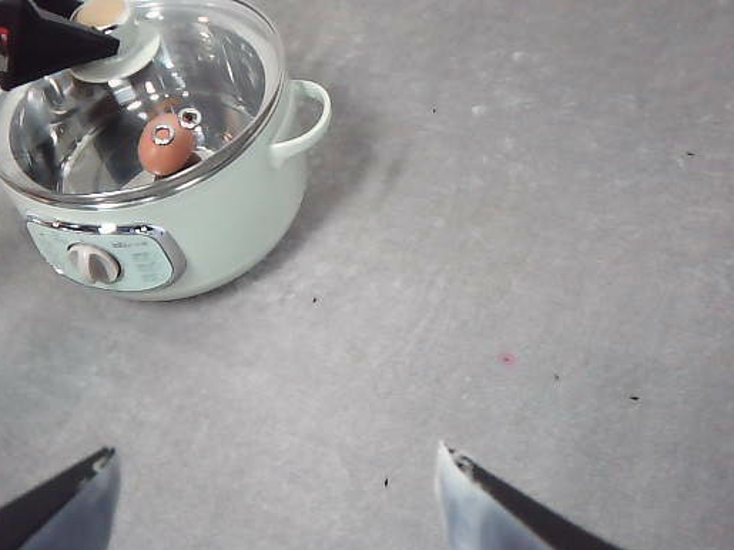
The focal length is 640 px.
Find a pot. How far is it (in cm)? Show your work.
Position in the image: (235, 214)
Opposite edges: (25, 223), (296, 80)
Size in pixels = √((296 − 25)² + (223 − 80)²) = 306 px
True size ≈ 22.5 cm
Depth = focal length × true size ÷ size in pixels = 640 × 22.5 ÷ 306 = 47.1 cm
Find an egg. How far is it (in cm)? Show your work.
Position in the image: (161, 147)
Opposite edges: (143, 167), (184, 126)
Size in pixels = √((184 − 143)² + (167 − 126)²) = 58 px
True size ≈ 4.8 cm
Depth = focal length × true size ÷ size in pixels = 640 × 4.8 ÷ 58 = 53.0 cm
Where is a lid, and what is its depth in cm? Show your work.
Position in the image: (214, 57)
Opposite edges: (5, 180), (276, 31)
Size in pixels = √((276 − 5)² + (180 − 31)²) = 309 px
True size ≈ 23.0 cm
Depth = focal length × true size ÷ size in pixels = 640 × 23.0 ÷ 309 = 47.6 cm
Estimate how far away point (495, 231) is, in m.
0.54
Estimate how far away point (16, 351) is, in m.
0.55
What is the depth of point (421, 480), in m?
0.45
